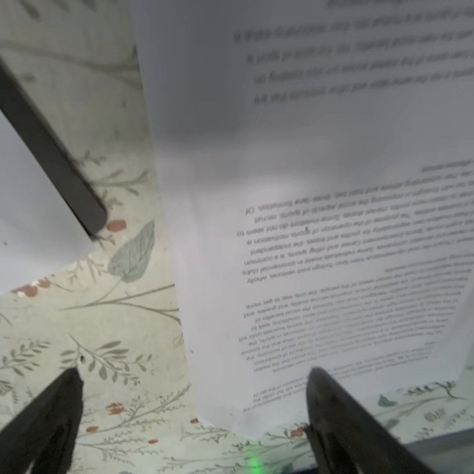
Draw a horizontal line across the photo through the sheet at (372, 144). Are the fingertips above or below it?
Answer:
The fingertips appear below the sheet at (372, 144) in the photo.
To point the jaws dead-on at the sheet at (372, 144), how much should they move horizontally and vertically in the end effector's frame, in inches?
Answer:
Go 3.1 inches right and 2.7 inches up.
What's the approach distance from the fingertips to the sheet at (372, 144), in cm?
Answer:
About 5.7 centimeters.
